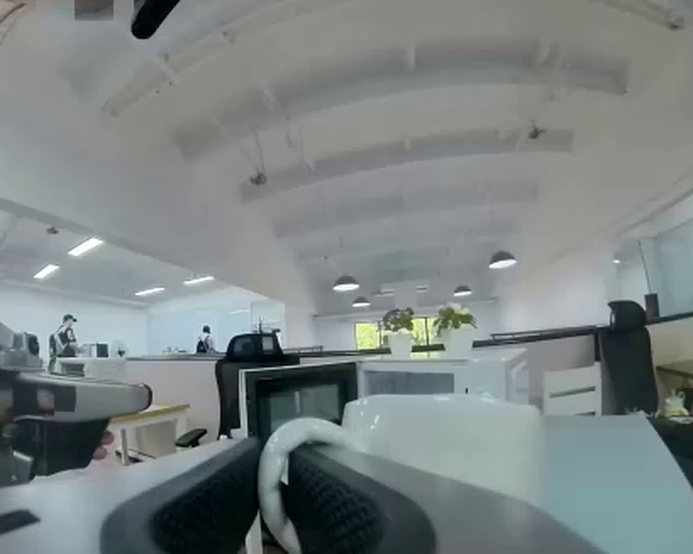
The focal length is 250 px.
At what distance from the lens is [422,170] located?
13.387 ft

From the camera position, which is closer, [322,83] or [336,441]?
[336,441]

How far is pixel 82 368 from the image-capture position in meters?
0.821

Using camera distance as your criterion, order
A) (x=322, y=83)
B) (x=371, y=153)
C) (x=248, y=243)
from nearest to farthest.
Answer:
(x=322, y=83) < (x=371, y=153) < (x=248, y=243)

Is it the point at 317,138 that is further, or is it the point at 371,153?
the point at 371,153

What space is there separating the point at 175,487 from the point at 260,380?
58.9cm

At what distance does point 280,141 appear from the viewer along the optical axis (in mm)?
3134

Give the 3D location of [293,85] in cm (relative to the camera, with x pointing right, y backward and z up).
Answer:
(-44.2, -241.8, 204.3)

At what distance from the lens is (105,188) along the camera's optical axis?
71.65 inches

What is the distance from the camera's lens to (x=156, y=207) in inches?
98.26

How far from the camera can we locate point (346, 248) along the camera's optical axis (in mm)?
5817

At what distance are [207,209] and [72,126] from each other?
82.39 inches

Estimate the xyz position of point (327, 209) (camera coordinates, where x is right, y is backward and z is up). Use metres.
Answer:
(-0.317, -4.765, 1.258)

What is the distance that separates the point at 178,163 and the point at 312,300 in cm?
450.6

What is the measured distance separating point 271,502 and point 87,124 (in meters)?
3.213

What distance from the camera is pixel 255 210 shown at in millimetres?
4511

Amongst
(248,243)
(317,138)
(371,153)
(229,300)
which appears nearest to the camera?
(317,138)

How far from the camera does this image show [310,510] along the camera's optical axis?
71 millimetres

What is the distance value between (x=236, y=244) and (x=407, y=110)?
3181mm

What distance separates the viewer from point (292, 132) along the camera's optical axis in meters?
3.058

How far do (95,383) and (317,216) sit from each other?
493.8 cm

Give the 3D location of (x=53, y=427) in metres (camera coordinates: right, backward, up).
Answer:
(-0.206, -0.086, -0.104)
